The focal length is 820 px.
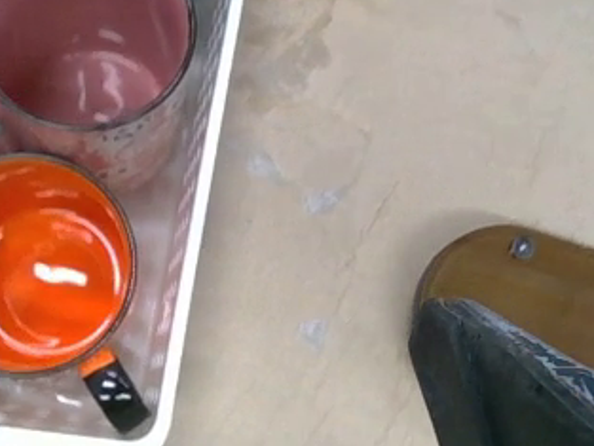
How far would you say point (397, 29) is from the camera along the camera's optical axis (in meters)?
0.47

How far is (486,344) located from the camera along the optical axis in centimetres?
13.3

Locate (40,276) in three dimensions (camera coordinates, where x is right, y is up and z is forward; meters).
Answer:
(-0.120, -0.025, 0.375)

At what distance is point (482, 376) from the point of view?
0.438ft

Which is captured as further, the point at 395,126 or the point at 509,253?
the point at 395,126

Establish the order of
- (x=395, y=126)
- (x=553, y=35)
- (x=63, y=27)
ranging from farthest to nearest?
(x=553, y=35), (x=395, y=126), (x=63, y=27)

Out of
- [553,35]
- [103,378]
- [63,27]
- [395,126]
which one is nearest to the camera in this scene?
[103,378]

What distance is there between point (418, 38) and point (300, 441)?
23.2cm

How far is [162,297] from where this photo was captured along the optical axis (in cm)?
38.9

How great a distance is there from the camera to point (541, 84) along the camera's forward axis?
482 millimetres

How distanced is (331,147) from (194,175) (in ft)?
0.36

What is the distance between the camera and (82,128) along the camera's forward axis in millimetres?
293

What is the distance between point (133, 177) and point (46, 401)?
0.10 meters

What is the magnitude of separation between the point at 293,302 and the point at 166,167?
0.10 metres

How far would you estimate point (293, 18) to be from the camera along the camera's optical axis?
0.45m

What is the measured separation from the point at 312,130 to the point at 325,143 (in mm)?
10

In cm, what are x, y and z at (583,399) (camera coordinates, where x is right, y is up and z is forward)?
(3.4, -2.1, 10.2)

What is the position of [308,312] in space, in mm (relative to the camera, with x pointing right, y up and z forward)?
(5, -46, 426)

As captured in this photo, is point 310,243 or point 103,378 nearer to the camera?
point 103,378

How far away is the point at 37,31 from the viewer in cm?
35.0

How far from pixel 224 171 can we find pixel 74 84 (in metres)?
0.09

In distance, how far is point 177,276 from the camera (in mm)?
348

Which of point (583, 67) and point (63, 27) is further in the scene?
point (583, 67)
